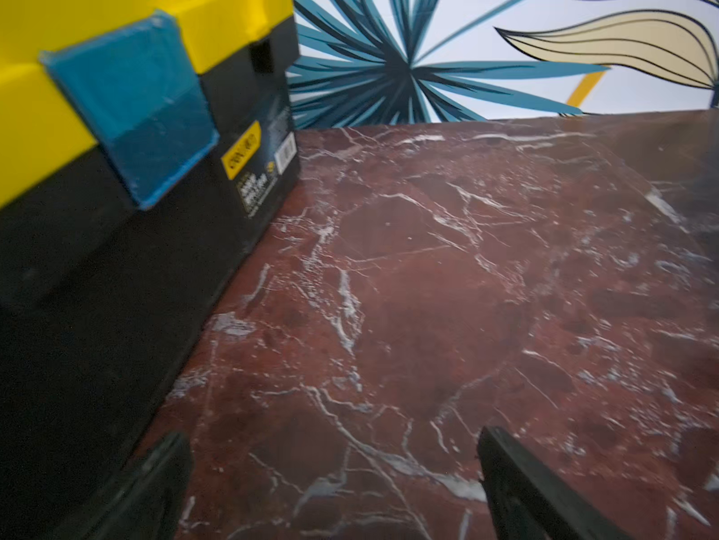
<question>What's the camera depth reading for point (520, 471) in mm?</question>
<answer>78 millimeters</answer>
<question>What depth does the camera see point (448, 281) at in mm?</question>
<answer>225 millimeters</answer>
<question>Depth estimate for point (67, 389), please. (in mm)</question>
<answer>110 millimeters</answer>
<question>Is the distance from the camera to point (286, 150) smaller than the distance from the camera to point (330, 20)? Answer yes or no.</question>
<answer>yes</answer>
